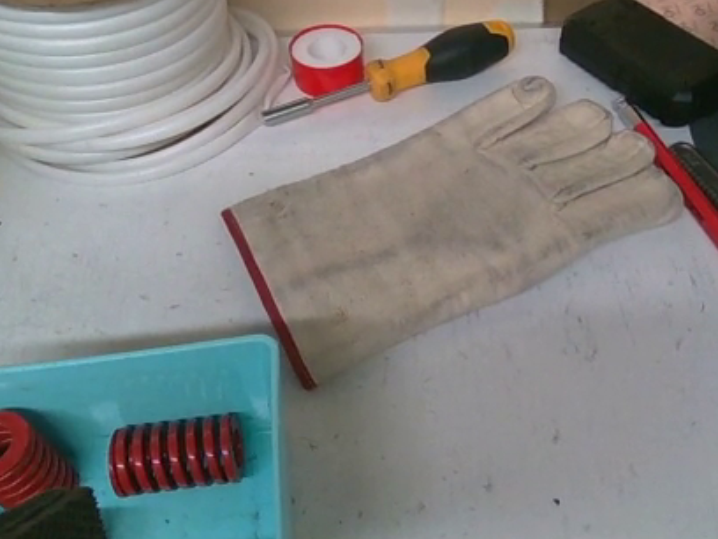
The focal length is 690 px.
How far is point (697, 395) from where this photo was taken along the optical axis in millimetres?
321

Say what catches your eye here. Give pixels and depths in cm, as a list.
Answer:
- large spring [13,457]: 26.7 cm
- teal tray [245,370]: 28.5 cm

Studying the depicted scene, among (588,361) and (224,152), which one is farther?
(224,152)

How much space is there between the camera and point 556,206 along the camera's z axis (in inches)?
14.48

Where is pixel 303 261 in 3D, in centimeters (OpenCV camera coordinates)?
(-2.9, -0.4, 36.4)

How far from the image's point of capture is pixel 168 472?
0.291 m

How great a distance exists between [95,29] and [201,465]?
232 millimetres

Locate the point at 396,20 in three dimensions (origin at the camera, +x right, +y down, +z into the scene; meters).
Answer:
(0.031, -0.197, 0.542)

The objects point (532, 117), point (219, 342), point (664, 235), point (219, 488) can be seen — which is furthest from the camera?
point (532, 117)

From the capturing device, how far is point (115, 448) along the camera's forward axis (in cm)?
29.1

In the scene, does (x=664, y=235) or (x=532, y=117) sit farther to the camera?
(x=532, y=117)

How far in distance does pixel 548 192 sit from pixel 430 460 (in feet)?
0.532

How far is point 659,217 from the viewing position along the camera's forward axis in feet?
1.223

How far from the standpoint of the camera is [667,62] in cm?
42.8

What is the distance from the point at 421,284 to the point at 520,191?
0.083 meters

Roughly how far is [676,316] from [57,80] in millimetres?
359

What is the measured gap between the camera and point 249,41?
1.562ft

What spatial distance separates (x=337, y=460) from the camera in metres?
0.313
